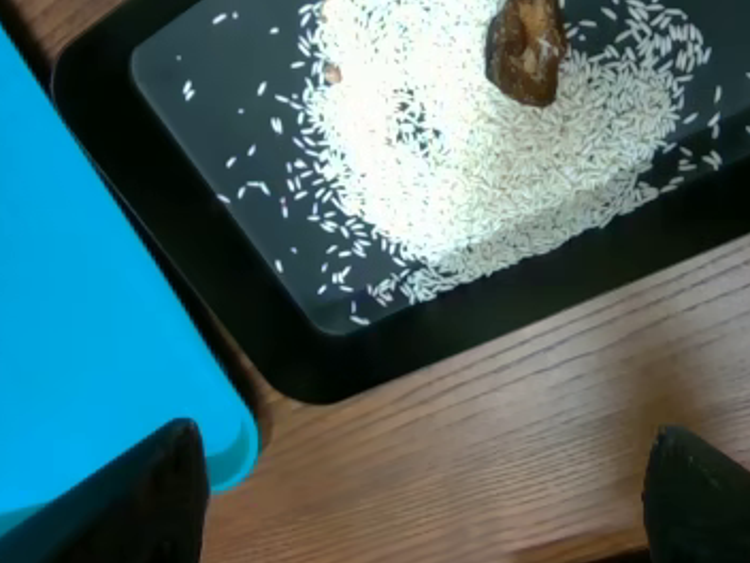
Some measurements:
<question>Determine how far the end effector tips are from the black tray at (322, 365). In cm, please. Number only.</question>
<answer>24.8</answer>
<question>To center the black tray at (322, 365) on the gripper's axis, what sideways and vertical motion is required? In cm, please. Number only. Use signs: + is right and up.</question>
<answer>-4.9, -13.8</answer>
